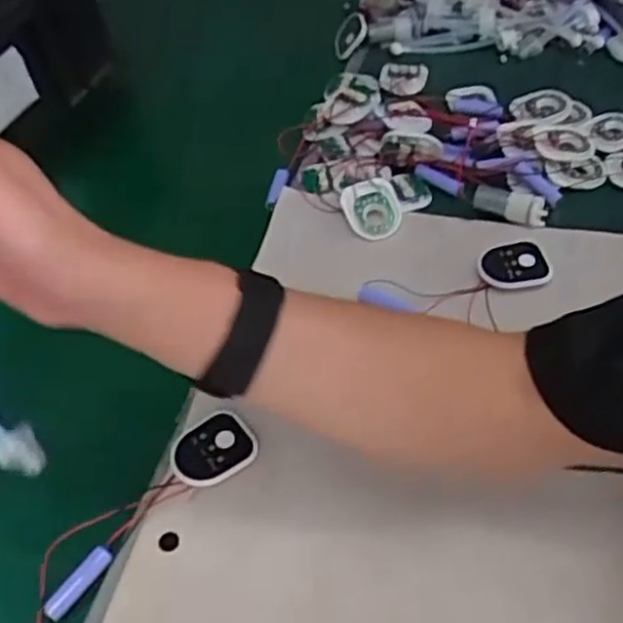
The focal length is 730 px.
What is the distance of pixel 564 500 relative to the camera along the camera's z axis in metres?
0.492

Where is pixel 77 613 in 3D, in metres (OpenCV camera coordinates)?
(-0.149, 0.193, 0.473)

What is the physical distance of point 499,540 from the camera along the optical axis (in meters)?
0.488

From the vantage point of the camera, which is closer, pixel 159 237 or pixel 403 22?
pixel 403 22

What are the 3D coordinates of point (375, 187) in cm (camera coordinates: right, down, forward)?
(6.0, -11.5, 67.9)

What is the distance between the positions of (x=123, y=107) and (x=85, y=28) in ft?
0.354

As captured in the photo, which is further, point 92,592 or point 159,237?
point 159,237

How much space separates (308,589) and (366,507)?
68mm

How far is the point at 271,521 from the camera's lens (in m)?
0.511

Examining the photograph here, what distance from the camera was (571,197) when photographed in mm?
667

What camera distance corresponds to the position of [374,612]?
1.547 feet

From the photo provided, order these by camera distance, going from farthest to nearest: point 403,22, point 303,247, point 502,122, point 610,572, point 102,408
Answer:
point 403,22 > point 502,122 > point 303,247 > point 102,408 > point 610,572

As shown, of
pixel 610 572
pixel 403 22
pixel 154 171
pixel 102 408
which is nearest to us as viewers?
pixel 610 572

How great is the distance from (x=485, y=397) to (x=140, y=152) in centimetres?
77.8

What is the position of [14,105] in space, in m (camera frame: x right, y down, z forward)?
(-0.323, -0.224, 0.802)

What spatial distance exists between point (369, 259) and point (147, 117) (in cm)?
48.7

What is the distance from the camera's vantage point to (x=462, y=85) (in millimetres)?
793

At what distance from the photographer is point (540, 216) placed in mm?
647

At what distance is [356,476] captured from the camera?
20.63 inches

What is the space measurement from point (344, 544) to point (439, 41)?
60.0 cm

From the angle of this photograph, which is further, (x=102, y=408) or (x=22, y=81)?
(x=22, y=81)

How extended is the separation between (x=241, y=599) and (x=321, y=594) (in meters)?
0.052

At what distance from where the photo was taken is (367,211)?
0.667 m
